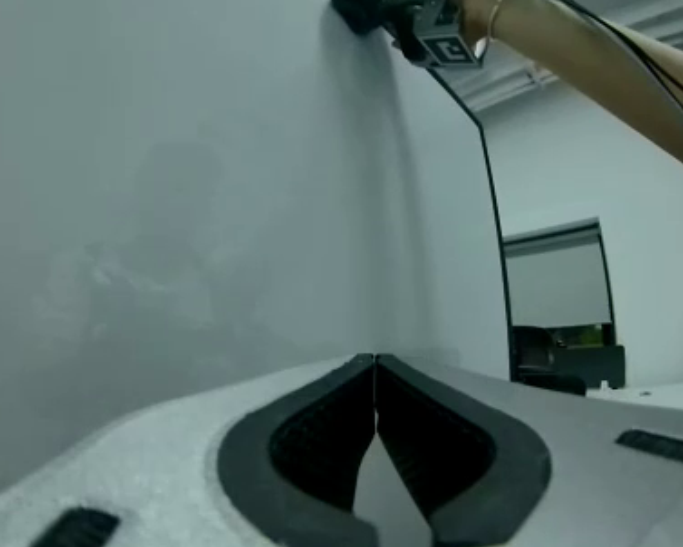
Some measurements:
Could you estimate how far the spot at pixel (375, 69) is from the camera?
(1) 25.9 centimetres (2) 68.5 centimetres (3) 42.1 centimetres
1
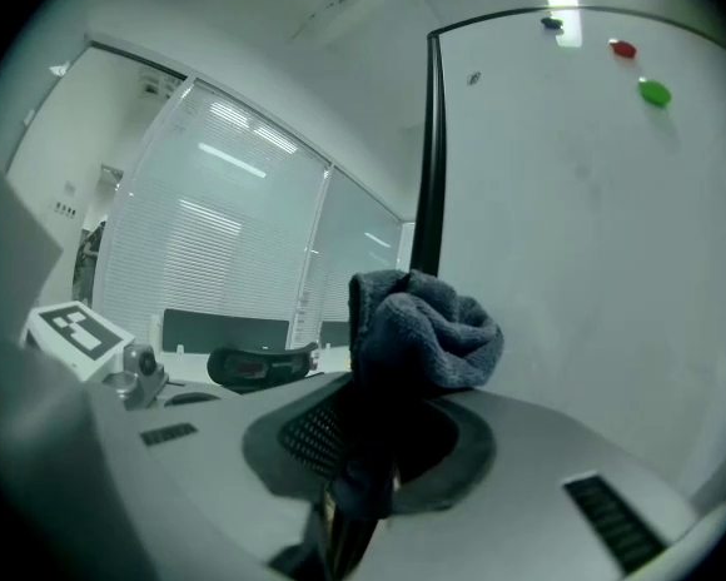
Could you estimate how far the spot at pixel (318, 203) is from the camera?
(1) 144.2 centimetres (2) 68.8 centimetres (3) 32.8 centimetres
1
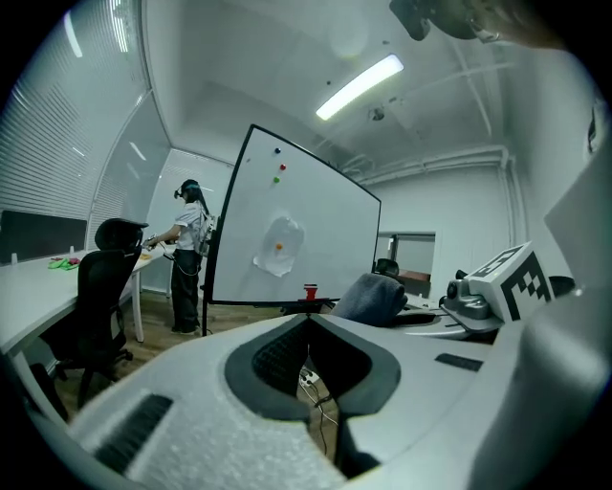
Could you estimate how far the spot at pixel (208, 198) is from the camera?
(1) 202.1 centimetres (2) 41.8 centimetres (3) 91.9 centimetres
1
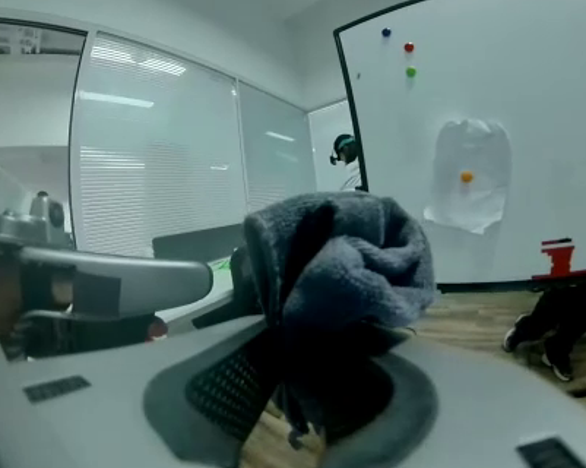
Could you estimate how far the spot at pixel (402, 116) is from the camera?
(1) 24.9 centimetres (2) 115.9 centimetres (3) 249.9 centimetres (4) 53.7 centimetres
4
